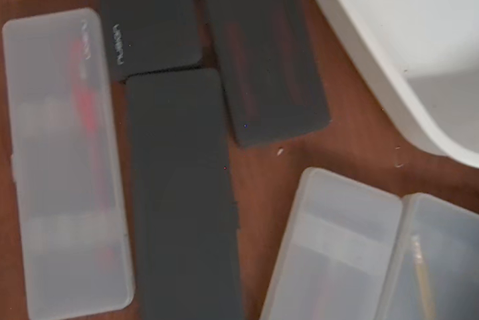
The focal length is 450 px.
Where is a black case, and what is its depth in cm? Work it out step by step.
Location: (181, 178)
Opposite edges: (134, 234), (237, 226)
Span in the image = sqrt((237 - 134)^2 + (234 - 226)^2) = 103 px
Physical span: about 7.1 cm
Distance from the camera = focal length * physical span / span in the image = 450 * 7.1 / 103 = 31.0 cm
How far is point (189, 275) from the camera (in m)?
0.300
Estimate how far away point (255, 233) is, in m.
0.325
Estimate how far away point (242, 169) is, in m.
0.332
